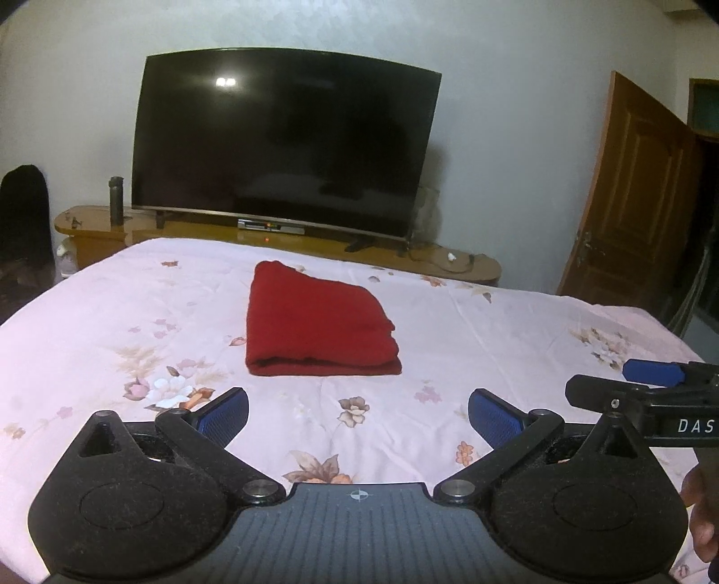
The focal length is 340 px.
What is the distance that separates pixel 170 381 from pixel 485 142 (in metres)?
1.553

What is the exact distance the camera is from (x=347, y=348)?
1.252ft

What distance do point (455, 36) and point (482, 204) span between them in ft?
2.795

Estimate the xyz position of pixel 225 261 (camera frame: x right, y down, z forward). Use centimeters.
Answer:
(-29.3, -10.9, 66.3)

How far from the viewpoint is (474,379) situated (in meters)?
0.413

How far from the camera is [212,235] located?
117.3 centimetres

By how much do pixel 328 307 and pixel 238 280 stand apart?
225 mm

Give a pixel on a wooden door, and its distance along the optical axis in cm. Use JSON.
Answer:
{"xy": [628, 198], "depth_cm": 134.8}

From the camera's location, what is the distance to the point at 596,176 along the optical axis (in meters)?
1.329

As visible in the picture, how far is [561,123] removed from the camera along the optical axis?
127.6 centimetres

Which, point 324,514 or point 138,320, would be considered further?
point 138,320

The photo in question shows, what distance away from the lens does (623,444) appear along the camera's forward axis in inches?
2.67

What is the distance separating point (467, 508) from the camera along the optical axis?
55 millimetres

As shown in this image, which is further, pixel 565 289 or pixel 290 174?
pixel 565 289

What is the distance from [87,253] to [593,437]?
5.428 ft

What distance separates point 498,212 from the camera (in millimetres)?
1513

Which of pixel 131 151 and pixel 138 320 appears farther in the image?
pixel 131 151

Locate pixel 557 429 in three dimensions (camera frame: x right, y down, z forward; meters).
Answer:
(0.056, 0.033, 0.082)
